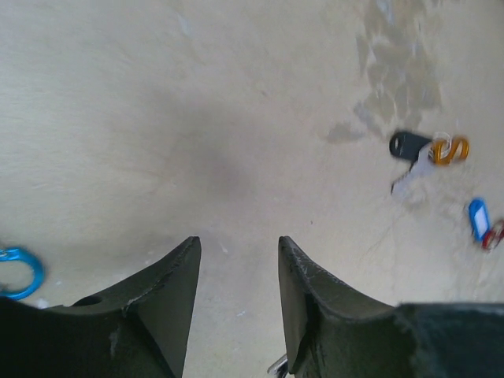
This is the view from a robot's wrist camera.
Input: If a robot sorting these two by position mixed up its rule and ordered them left-to-right instead of right-to-left, which comes first, the blue carabiner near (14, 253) or the black-tagged key near (405, 146)?
Output: The blue carabiner
Input: If the blue clip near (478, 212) were packed so it is in the same image column as the blue carabiner, would that mean pushing it right?
Output: No
Input: As a diptych made by cutting this image in two, which panel omits the blue clip, left or right?
Output: Left
Input: In 'the blue carabiner is ___ the camera than the black-tagged key near (405, 146)', which phrase, farther from or closer to, would make the sentence wrong?
Output: Farther from
Input: Would the blue carabiner need a longer hook than the black-tagged key near (405, 146) to pull it in to the camera?
Output: No
Input: Which vertical line of a 3x3 composition grid lies farther from the black-tagged key near (405, 146): right or left?
Output: Left
